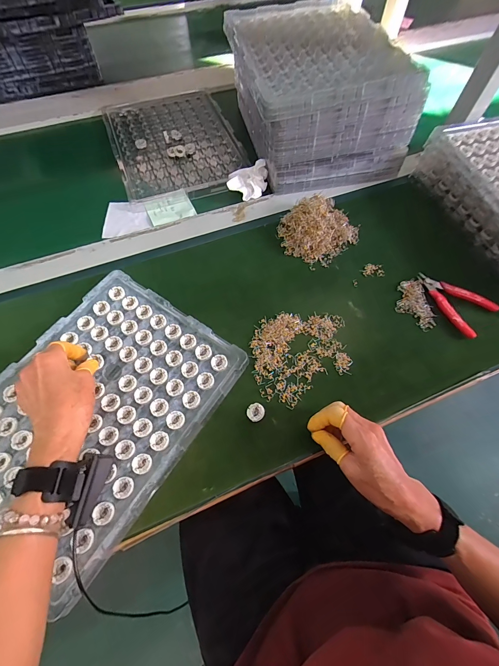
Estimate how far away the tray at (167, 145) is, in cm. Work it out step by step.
Opposite edges: (115, 159), (235, 135)
Real size: about 26.4 cm
Size in pixels = sqrt((235 - 115)^2 + (159 - 135)^2) = 122 px
Focal length: about 300 px
Depth = focal length * real size / size in pixels = 300 * 26.4 / 122 = 64.9 cm
